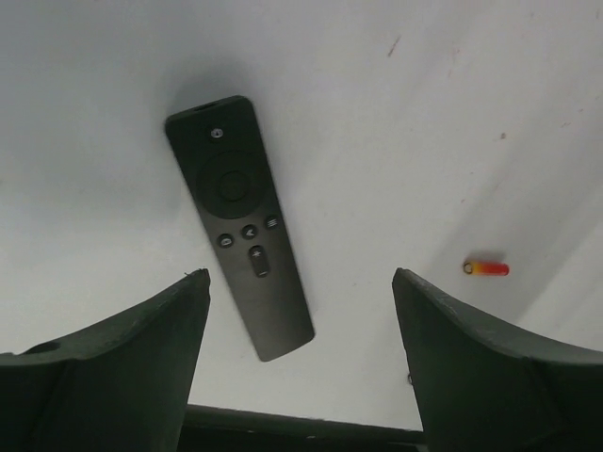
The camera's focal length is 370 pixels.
Determine whether the spot at pixel 327,194 is located at a distance greater than 10 cm from the camera.
Yes

Range to the spot at pixel 23,67, in centimeters?
13.1

So which is further, the spot at pixel 43,59 or the spot at pixel 504,170?
spot at pixel 504,170

The spot at pixel 86,121 is how far from the camera, in centimeters?
14.5

camera to the spot at pixel 23,114 distance pls
Use centimeters.
13.6

I want to know how far the spot at pixel 220,32 is from the camera. Use centimeters.
15.1

